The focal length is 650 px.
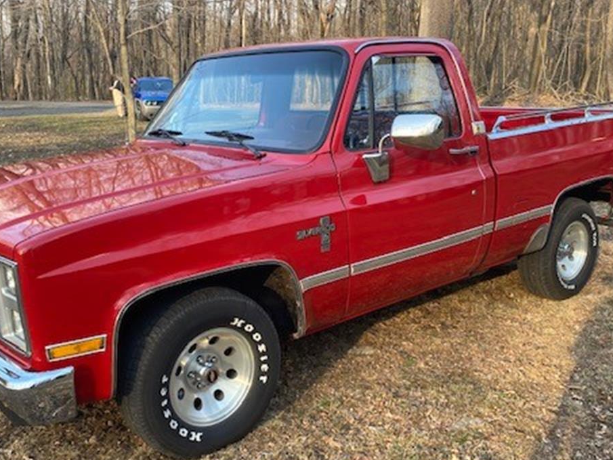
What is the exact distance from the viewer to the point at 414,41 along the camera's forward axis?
4181 millimetres

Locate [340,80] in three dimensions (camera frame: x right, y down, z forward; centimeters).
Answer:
(19, -84, 367)

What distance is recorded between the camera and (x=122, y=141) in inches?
570

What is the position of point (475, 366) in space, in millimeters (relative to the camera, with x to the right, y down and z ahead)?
(1081, 872, 4216)

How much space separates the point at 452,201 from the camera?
406 cm

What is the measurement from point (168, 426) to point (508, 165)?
2.84 m

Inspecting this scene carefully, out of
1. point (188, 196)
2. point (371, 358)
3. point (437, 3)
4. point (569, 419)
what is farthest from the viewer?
point (437, 3)

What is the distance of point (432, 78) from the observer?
4275 mm

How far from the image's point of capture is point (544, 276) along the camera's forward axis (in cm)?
515

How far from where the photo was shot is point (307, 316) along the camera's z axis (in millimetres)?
3468

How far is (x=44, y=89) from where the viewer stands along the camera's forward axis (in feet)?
158

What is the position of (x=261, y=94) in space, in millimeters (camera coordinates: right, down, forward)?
(-279, -827, 3968)

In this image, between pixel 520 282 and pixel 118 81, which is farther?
pixel 118 81

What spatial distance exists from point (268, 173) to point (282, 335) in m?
1.09

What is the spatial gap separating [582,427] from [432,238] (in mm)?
1313

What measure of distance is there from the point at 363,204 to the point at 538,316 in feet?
7.39

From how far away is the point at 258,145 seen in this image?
144 inches

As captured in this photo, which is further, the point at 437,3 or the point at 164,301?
the point at 437,3

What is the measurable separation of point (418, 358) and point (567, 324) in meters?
1.39

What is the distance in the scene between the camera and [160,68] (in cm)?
4554

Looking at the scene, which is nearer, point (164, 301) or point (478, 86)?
point (164, 301)

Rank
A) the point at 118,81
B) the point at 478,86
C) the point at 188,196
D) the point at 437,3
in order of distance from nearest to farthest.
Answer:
1. the point at 188,196
2. the point at 118,81
3. the point at 437,3
4. the point at 478,86

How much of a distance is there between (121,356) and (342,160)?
1525 mm
